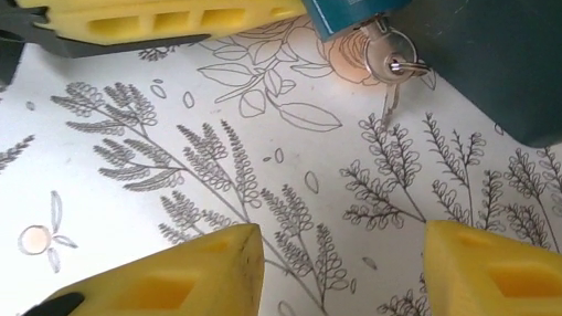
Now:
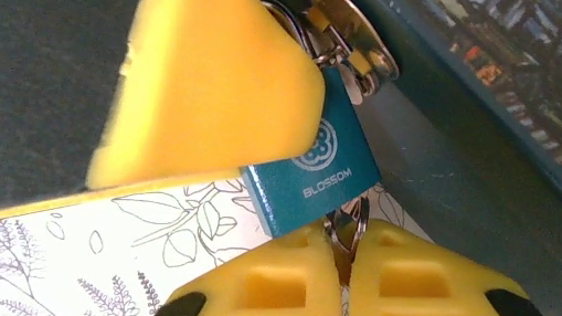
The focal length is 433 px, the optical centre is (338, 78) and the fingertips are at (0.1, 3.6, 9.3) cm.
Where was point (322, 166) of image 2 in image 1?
out of view
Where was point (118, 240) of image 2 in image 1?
[205, 98]
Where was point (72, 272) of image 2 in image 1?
[172, 121]
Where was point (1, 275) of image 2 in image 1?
[123, 123]
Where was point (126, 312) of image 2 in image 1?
[215, 149]
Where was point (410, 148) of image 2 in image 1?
out of view
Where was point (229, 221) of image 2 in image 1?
[289, 83]
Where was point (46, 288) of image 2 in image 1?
[156, 132]
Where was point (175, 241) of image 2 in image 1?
[248, 98]
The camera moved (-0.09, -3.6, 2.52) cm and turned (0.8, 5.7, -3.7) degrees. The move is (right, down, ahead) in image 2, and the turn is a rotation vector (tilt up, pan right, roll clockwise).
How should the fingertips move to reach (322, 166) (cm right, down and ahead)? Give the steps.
Match in image 1: out of view, so can't triangulate
Depth by eye ≈ 7.5 cm
Right of the camera = (x − centre x) × depth ÷ focal length = (322 − 338) × 7.5 ÷ 433 = -0.3 cm
Down from the camera = (y − centre y) × depth ÷ focal length = (166 − 78) × 7.5 ÷ 433 = 1.5 cm
From the fingertips = (right, down, depth) − fingertips = (-0.3, 1.5, 7.5) − (0.1, 3.6, 9.3) = (-0.4, -2.1, -1.8) cm
Between the fingers? no
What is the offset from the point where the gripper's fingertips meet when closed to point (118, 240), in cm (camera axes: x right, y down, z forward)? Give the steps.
Match in image 1: (205, 98)
Lens distortion: small
With the camera's turn undone = (205, 98) rotated by (-0.8, -5.7, 3.7) degrees = (155, 95)
Disparity in y = 95 − 240 = -145 px
Pixels from centre = 95 − 78 = 17 px
Depth = (focal length × move down − pixels from centre × move ahead) ÷ disparity = (433 × (-3.6) − 17 × 2.52) ÷ (-145) = (-1558.8 − 42.84) ÷ (-145) = -1601.64 ÷ (-145) = 11.0 cm
Right of the camera = (x − centre x) × depth ÷ focal length = (118 − 338) × 11.0 ÷ 433 = -5.6 cm
Down from the camera = (y − centre y) × depth ÷ focal length = (240 − 78) × 11.0 ÷ 433 = 4.1 cm
From the fingertips = (right, down, depth) − fingertips = (-5.6, 4.1, 11.0) − (0.1, 3.6, 9.3) = (-5.7, 0.5, 1.7) cm
Between the fingers? no
